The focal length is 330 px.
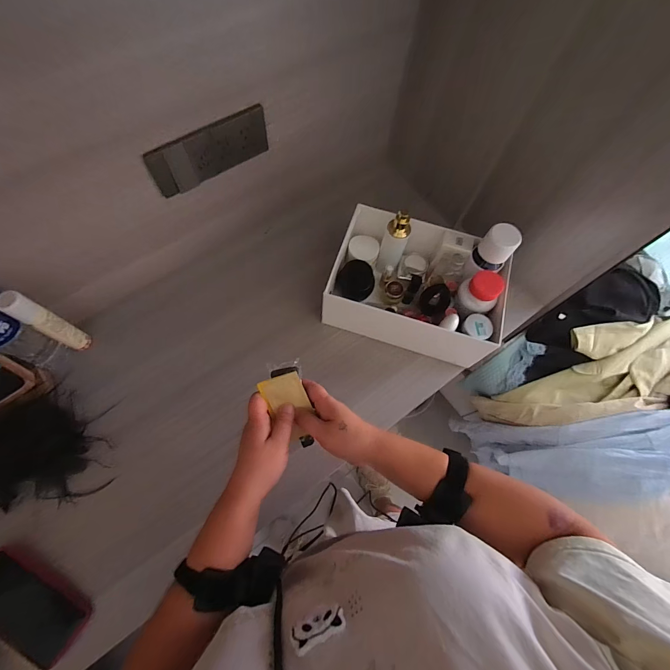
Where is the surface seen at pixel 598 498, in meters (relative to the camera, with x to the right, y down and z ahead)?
(0.630, 0.393, 0.797)

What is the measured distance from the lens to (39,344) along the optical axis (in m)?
0.546

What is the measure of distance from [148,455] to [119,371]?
0.516ft

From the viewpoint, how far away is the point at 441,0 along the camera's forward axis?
0.515 m

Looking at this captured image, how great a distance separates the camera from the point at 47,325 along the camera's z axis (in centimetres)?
49.3

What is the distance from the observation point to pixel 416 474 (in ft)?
1.208

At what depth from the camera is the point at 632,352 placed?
2.746 ft

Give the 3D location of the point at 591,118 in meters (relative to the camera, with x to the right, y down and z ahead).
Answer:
(0.355, -0.300, 0.481)

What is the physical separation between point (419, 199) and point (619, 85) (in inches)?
14.73

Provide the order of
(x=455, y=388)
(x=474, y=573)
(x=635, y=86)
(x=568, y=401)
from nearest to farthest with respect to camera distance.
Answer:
(x=474, y=573) < (x=635, y=86) < (x=568, y=401) < (x=455, y=388)

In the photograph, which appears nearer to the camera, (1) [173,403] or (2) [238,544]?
(2) [238,544]

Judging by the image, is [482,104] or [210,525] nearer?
[210,525]

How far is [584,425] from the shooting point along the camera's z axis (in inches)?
32.10

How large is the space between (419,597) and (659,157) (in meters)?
0.586

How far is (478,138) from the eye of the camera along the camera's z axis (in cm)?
60.2

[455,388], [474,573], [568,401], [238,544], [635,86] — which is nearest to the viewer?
[474,573]

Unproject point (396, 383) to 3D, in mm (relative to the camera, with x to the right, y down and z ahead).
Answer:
(114, 92, 618)

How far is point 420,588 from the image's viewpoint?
0.762 feet

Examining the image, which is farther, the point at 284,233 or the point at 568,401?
the point at 568,401

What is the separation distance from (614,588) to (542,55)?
2.011 ft

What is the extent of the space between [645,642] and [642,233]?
0.518 meters

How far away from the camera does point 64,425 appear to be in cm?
51.5

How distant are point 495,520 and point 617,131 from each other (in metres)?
0.529
